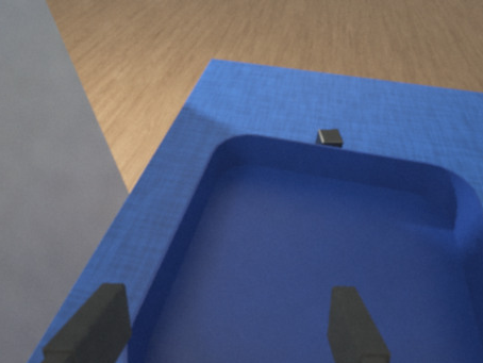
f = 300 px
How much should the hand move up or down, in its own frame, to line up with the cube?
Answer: Up 1.4 in.
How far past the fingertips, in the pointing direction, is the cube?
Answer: Approx. 11.2 in.
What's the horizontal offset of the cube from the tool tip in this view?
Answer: Right 3.7 in.
